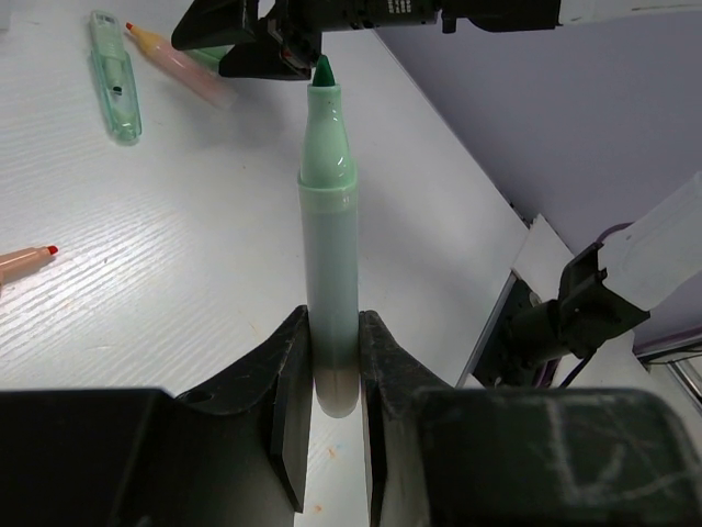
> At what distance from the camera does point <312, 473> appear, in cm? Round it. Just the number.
9
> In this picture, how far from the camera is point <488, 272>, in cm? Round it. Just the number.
55
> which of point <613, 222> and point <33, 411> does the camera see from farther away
point <613, 222>
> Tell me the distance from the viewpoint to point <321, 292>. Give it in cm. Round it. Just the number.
12
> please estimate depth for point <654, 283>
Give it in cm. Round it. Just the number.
37
